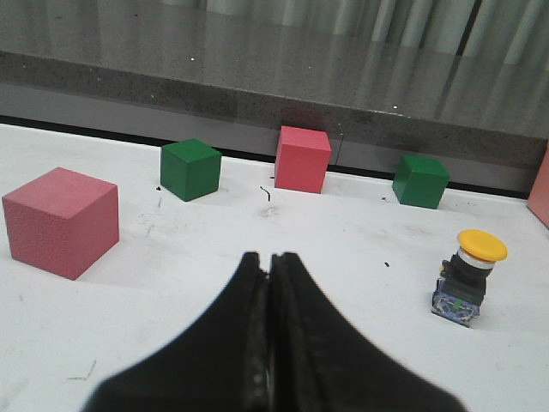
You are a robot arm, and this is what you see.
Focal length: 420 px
teleop here, will the green cube at (190,163) fit between the pads at 0.16 m open? Yes or no? -> yes
Quick check: how far is the green cube at (190,163) from the red cube at (62,215) (metres)? -> 0.153
Of the green cube at (190,163) and the red cube at (62,215), which is a longer way from the camera? -> green cube
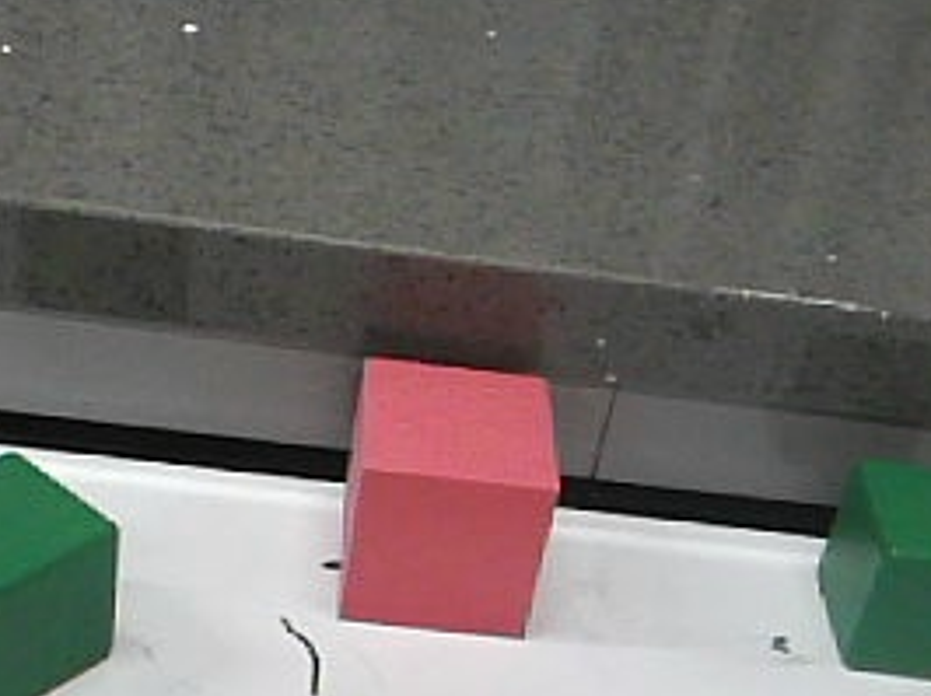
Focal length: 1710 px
teleop here, will the red cube at (453,463) fit between the pads at 0.1 m open? Yes or no? -> yes
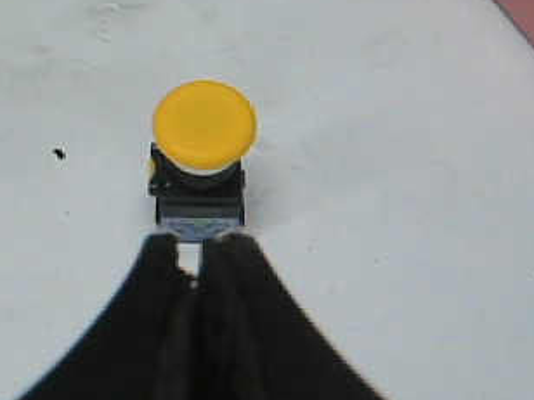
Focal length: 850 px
teleop here, will the yellow cap fit between the pads at 0.027 m open? Yes or no? -> no
